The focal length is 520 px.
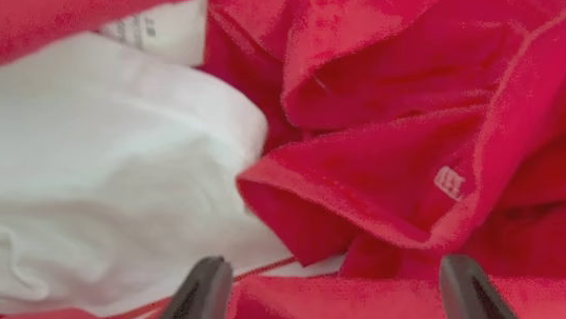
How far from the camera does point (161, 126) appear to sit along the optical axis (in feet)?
0.488

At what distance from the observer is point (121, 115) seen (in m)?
0.151

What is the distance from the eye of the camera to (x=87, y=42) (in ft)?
0.516

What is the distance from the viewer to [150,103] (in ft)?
0.494

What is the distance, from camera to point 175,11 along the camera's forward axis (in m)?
0.159

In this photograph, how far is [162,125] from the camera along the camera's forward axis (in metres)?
0.149

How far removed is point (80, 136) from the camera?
0.150 meters

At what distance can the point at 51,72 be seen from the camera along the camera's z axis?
0.515ft

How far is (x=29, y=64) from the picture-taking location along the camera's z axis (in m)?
0.158
